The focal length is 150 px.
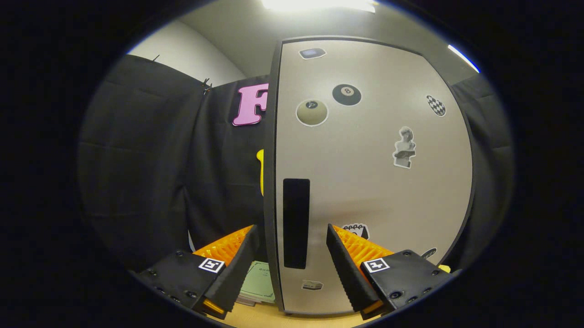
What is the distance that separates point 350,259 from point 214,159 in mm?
843

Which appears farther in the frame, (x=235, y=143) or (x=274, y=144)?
(x=235, y=143)

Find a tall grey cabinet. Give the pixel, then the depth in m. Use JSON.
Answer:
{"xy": [364, 182], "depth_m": 0.163}

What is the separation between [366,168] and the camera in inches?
6.43

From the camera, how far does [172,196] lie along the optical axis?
70.6 centimetres

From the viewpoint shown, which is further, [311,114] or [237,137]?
[237,137]

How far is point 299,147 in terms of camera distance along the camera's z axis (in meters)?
0.18

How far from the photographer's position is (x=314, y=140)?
0.592 ft

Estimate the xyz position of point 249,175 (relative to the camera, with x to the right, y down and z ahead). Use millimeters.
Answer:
(-208, 44, 671)

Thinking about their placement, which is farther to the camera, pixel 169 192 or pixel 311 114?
pixel 169 192

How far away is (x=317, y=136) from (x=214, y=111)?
0.91 meters

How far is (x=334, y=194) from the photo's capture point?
17.0cm

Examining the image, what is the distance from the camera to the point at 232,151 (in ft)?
2.30

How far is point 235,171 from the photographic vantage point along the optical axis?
2.262ft

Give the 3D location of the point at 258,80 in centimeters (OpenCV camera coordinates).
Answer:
(-21.6, -62.5, 75.1)

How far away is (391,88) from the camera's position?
0.510ft

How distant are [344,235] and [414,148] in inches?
6.21

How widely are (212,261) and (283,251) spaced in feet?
0.43
